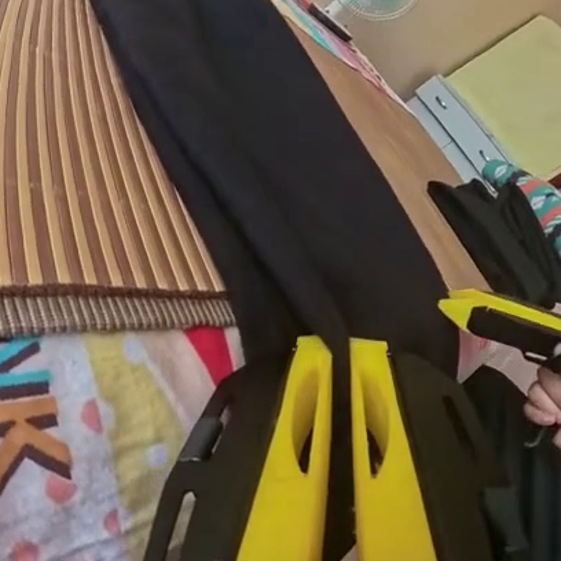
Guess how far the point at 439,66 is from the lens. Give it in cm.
226.3 cm.
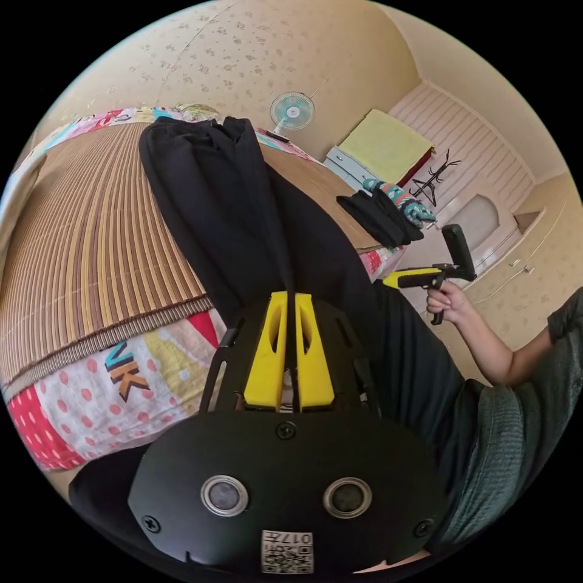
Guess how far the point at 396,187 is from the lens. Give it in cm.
71.0 cm.
